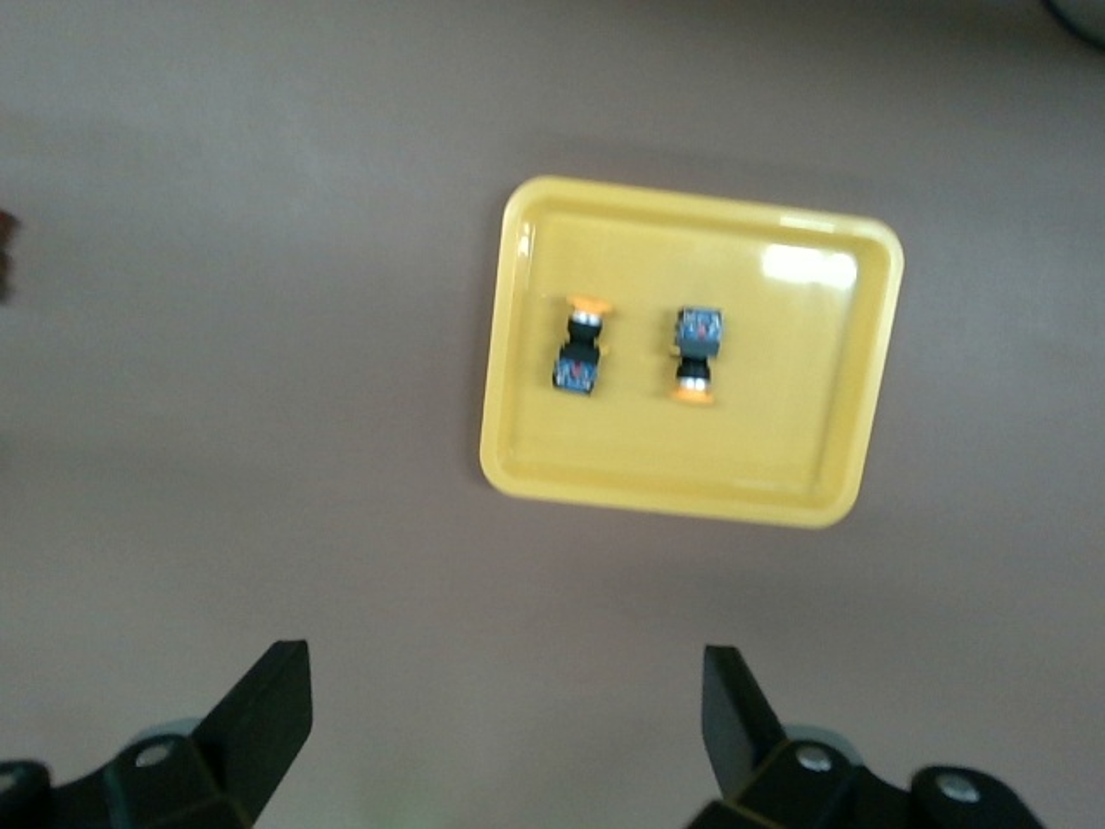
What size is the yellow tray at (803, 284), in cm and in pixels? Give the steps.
Physical size: about 33.4 cm
Edges: (493, 331), (880, 379)
Apparent size = sqrt((880 - 493)^2 + (379 - 331)^2) = 390 px
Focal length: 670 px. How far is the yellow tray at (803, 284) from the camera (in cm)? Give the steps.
Distance = focal length * physical size / apparent size = 670 * 33.4 / 390 = 57.4 cm
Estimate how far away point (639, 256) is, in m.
0.570
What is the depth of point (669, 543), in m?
0.616
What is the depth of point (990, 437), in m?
0.605
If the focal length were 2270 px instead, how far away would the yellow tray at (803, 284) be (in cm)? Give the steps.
Distance = focal length * physical size / apparent size = 2270 * 33.4 / 390 = 194.4 cm
